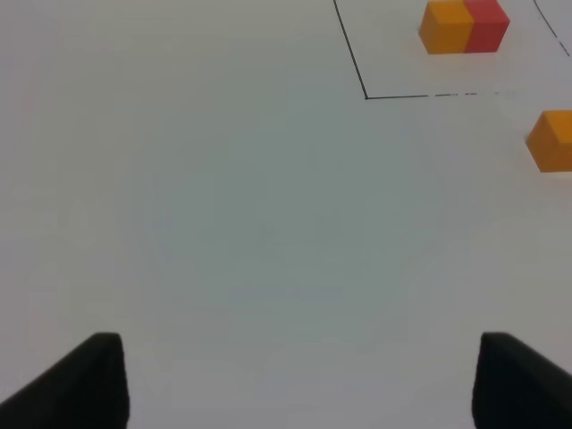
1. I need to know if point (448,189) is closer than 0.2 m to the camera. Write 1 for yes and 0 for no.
0
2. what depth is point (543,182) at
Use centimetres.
About 46.3 cm.
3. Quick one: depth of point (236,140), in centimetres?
Somewhere near 46.9 cm.
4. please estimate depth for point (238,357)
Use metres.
I'd estimate 0.340 m.
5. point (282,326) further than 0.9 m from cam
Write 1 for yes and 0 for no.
0
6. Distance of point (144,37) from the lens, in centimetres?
Approximately 55.2 cm.
